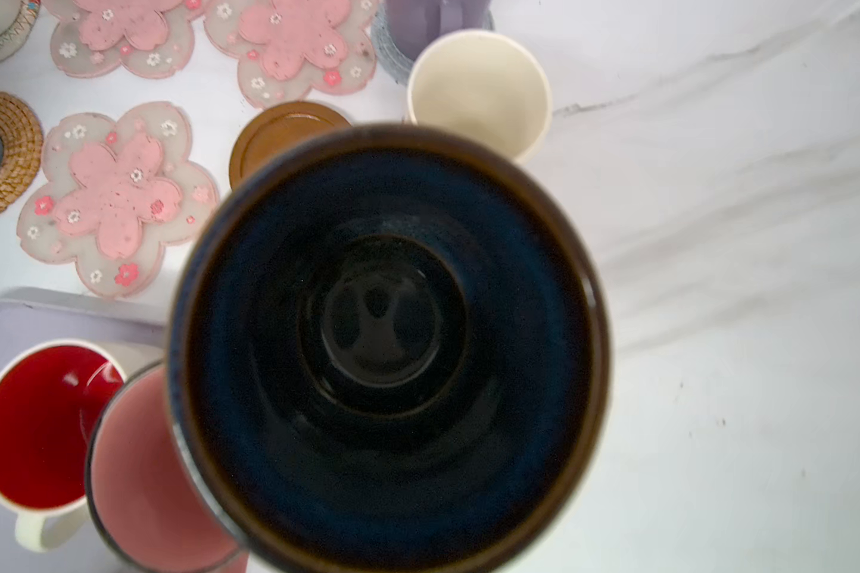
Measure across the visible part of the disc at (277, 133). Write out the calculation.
True size ≈ 8.9 cm
Edges: (229, 160), (327, 106)
Size in pixels = √((327 - 229)² + (160 - 106)²) = 112 px
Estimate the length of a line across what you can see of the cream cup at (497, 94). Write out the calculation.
True size ≈ 8.2 cm
Edges: (414, 62), (552, 115)
Size in pixels = √((552 - 414)² + (115 - 62)²) = 148 px
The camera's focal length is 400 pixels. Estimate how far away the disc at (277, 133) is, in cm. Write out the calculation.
Depth = focal length · true size / size in pixels = 400 · 8.9 / 112 = 31.8 cm
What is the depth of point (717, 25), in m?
0.36
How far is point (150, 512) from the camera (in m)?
0.19
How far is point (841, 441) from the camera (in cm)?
29.5
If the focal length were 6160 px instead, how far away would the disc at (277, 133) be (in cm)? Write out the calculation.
Depth = focal length · true size / size in pixels = 6160 · 8.9 / 112 = 489.5 cm
